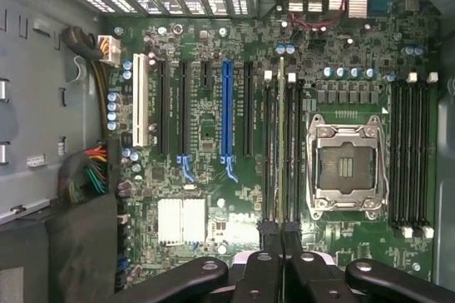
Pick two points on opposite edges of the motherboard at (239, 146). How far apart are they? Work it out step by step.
Real size ≈ 30.6 cm
Edge pixels: (123, 149), (435, 143)
Size in the image = √((435 - 123)² + (149 - 143)²) = 312 px
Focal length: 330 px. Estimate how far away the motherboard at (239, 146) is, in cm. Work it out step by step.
Distance from the camera = focal length · real size / size in the image = 330 · 30.6 / 312 = 32.4 cm
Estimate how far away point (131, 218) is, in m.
0.320
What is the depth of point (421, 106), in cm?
32.2
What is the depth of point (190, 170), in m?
0.320
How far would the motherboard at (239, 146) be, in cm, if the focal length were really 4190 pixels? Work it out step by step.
Distance from the camera = focal length · real size / size in the image = 4190 · 30.6 / 312 = 410.9 cm
